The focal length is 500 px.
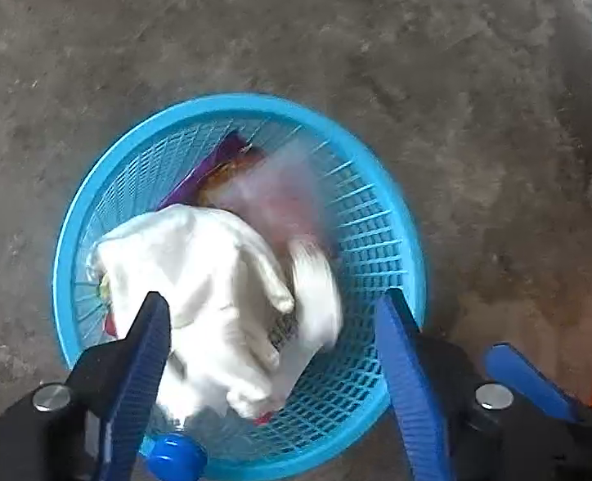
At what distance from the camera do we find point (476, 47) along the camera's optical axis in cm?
73.2

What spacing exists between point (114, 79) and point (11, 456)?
0.491m

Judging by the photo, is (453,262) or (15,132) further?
(453,262)

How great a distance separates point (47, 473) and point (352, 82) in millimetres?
610

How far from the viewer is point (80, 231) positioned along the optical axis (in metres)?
0.273

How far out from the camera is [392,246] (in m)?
0.371

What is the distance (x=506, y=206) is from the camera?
715mm

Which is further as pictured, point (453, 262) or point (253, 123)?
point (453, 262)

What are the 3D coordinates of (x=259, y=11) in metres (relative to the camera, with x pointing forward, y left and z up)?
(0.570, 0.044, 0.279)

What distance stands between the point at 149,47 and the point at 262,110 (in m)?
0.266

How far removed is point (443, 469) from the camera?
0.076m

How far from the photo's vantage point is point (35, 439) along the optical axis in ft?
0.233

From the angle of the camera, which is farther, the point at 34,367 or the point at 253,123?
the point at 34,367

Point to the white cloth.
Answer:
(204,289)

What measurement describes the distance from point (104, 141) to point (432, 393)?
467 millimetres

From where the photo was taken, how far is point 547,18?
85.2 cm

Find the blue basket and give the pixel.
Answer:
[359,224]

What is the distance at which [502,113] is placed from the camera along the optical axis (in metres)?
0.738

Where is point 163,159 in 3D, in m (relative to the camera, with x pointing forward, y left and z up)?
(0.328, 0.089, 0.054)
